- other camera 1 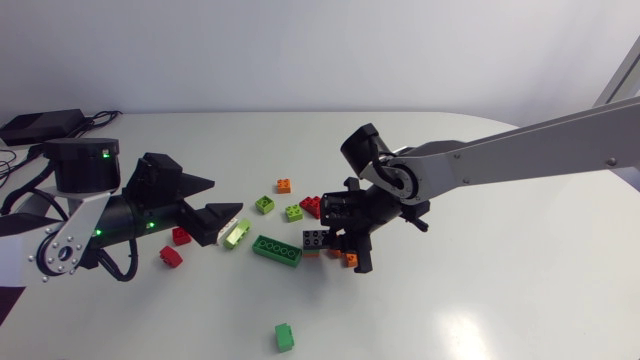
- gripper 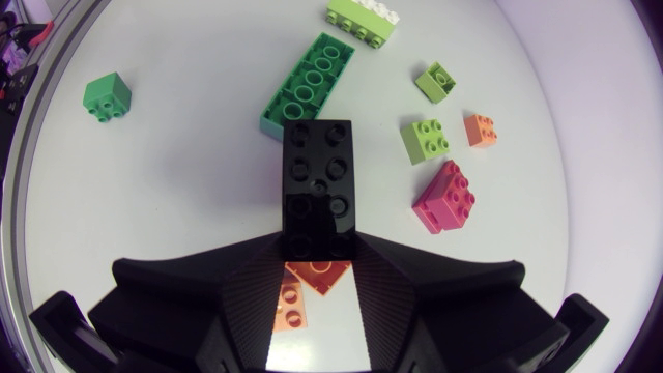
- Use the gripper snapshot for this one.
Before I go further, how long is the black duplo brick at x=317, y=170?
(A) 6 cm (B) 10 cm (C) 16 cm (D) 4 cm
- A
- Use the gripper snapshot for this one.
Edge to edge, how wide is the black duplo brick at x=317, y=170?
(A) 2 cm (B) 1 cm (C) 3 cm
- C
